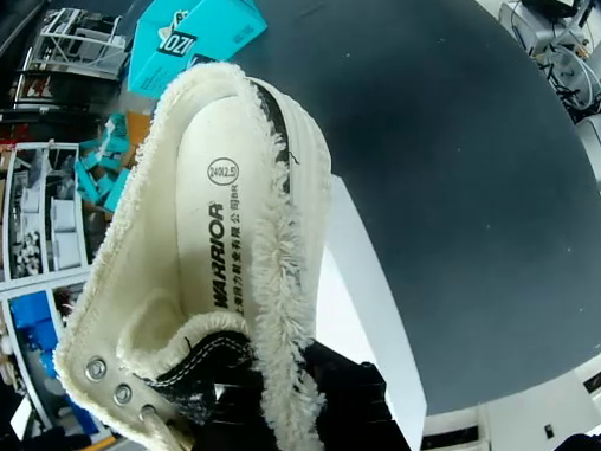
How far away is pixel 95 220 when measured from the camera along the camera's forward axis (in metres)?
1.598

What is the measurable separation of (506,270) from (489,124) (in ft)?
0.619

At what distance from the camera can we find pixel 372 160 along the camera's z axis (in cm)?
32.1

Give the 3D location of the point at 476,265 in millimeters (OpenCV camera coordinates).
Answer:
(222, 44, 256)

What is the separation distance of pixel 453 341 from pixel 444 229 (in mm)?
153

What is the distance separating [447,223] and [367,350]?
0.628ft

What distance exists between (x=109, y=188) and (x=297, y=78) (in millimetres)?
1507

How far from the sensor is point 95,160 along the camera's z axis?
119.4cm

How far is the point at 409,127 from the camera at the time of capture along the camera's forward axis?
293 mm

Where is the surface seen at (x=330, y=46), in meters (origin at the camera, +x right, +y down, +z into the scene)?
(0.050, -0.303, 0.340)

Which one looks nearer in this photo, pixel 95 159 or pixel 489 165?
pixel 489 165

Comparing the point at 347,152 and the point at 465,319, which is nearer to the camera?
the point at 465,319

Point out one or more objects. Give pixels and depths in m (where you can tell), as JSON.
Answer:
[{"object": "printed insole", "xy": [207, 227]}, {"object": "white box", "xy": [369, 305], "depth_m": 0.221}]

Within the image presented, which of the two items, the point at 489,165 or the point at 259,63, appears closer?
the point at 489,165

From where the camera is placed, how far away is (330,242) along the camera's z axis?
0.206 meters

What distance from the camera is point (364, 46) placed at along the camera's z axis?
1.025 ft

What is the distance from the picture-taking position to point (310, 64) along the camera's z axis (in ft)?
1.180

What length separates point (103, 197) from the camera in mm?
1244
